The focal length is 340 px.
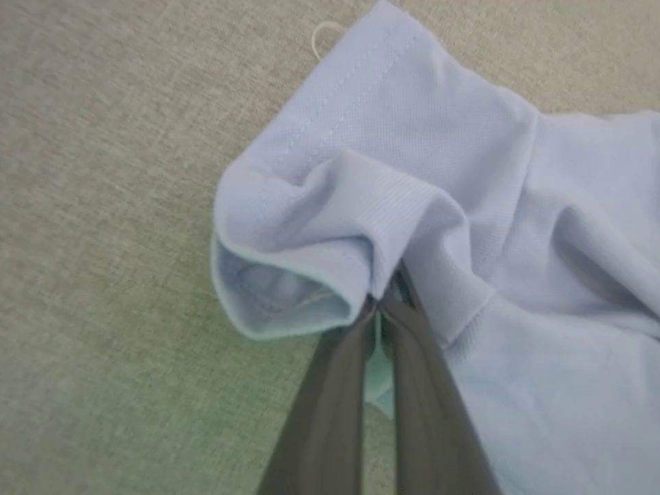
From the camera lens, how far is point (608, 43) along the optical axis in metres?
0.152

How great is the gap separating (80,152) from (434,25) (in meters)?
0.130

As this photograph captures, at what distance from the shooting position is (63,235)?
3.80 inches

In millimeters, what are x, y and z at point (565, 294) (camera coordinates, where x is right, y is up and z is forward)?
(92, -19, 122)

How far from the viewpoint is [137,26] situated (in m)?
0.104

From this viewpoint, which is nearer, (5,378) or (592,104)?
(5,378)

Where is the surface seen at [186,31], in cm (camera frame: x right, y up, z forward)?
(-4.5, 6.8, 10.6)

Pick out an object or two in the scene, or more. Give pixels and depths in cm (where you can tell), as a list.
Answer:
- sleeve (354, 138): 11.2 cm
- curled cuff (271, 303)

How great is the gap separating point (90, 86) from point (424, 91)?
103 mm

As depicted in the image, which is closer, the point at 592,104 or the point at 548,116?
the point at 548,116

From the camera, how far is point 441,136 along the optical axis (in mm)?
115

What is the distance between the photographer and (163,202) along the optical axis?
0.102 metres

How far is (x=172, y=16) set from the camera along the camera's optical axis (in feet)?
0.347

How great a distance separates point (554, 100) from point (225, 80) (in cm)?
13.5

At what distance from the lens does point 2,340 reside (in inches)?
3.68

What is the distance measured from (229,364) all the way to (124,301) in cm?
3.4

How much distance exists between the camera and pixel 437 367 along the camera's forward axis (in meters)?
0.064

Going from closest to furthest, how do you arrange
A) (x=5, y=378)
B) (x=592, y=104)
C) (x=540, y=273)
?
(x=5, y=378)
(x=540, y=273)
(x=592, y=104)
